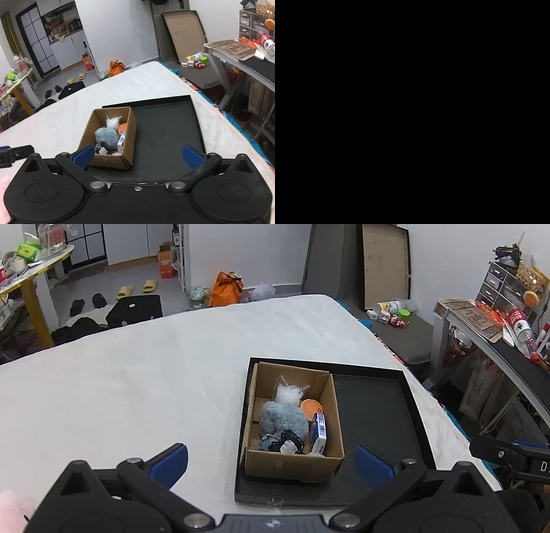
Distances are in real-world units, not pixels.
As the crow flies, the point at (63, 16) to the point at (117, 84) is 2.64 m.
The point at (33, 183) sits 0.05 m from the camera.
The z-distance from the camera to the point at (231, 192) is 0.04 m.
